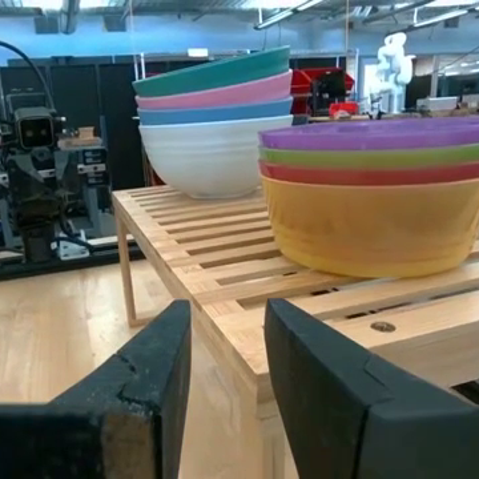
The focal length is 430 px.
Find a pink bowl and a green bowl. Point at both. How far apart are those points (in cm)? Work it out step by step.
Pink bowl: at (269, 88), depth ~ 35.5 cm
Green bowl: at (252, 67), depth ~ 34.5 cm
Difference across the image ~ 2.1 cm
Depth difference = 35.5 - 34.5 = 1.0 cm
Straight-line distance = sqrt(difference across the image**2 + depth difference**2) = sqrt(2.1**2 + 1.0**2) = 2.3 cm
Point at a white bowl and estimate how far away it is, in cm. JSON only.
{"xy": [204, 153], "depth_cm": 34.8}
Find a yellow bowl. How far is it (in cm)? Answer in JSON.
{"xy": [366, 232], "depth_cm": 19.6}
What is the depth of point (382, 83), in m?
3.23
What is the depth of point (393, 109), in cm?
328.9
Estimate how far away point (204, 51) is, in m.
4.66
